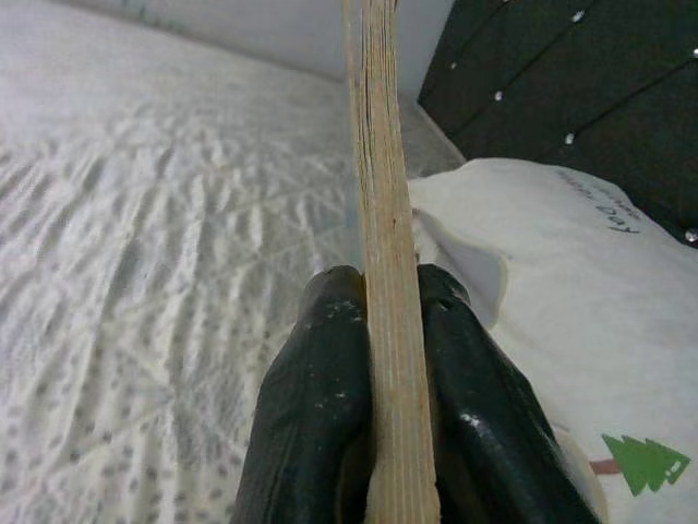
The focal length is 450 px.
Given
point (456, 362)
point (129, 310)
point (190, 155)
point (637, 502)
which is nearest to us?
point (456, 362)

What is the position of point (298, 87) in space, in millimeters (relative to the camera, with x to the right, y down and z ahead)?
(-135, -440, 1116)

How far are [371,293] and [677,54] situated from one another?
76.0 cm

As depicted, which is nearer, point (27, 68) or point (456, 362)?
point (456, 362)

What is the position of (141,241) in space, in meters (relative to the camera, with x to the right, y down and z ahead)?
(-0.231, -0.022, 0.483)

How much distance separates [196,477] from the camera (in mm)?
308

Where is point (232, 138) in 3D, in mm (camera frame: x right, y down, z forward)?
(-206, -214, 765)

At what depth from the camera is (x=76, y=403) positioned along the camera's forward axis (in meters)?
0.323

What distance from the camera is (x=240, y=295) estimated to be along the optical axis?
0.466 metres

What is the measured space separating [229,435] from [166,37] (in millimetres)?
1120

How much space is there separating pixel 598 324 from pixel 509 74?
0.738m

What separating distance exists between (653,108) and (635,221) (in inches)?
9.76

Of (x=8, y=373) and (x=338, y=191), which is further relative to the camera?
(x=338, y=191)

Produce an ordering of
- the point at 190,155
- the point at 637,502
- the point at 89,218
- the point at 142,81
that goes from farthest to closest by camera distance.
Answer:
the point at 142,81 → the point at 190,155 → the point at 89,218 → the point at 637,502

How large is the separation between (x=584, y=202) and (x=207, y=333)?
43.9 centimetres

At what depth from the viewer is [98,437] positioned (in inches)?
12.17

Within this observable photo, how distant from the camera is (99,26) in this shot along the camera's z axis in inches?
40.36

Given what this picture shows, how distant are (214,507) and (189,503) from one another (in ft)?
0.054

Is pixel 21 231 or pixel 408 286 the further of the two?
pixel 21 231

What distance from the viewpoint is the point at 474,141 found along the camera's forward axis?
103.3 centimetres

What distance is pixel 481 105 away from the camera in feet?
3.379

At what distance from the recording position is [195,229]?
0.530 metres

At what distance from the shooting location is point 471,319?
7.1 centimetres
